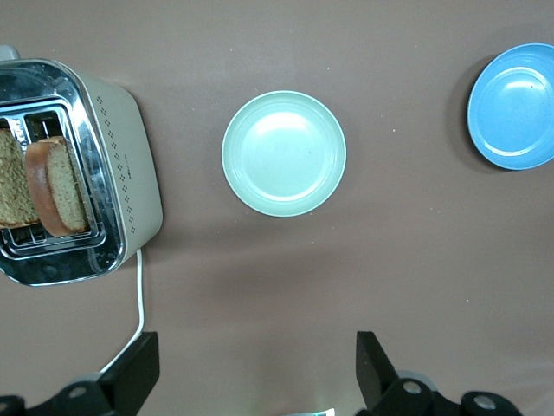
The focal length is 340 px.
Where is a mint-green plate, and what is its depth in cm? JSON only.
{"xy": [285, 153], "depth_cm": 55.0}
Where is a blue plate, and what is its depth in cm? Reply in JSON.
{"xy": [515, 106], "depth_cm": 55.3}
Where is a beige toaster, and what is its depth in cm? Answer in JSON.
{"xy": [130, 172], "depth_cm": 43.1}
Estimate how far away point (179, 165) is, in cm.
55.0
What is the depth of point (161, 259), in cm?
58.0
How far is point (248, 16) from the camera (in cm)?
51.0
